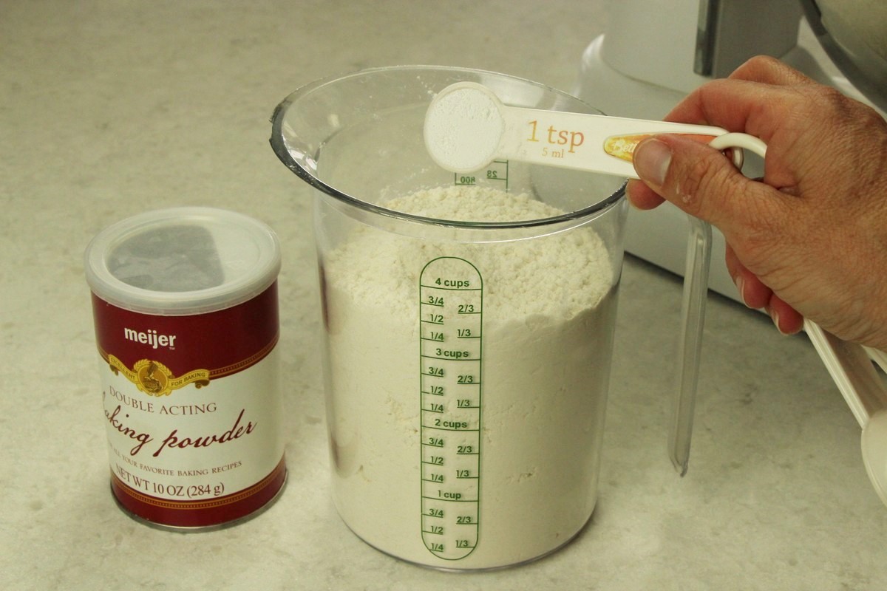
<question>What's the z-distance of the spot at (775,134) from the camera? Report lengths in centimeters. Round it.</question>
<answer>58 cm</answer>
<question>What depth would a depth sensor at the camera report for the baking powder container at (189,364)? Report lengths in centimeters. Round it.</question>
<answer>63 cm</answer>
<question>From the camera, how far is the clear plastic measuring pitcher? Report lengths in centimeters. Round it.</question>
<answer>59 cm</answer>
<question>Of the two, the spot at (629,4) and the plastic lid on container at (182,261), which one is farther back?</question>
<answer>the spot at (629,4)</answer>
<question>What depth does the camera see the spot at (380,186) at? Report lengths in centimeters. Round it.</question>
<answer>68 cm</answer>
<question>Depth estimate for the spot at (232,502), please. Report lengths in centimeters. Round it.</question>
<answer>67 cm</answer>
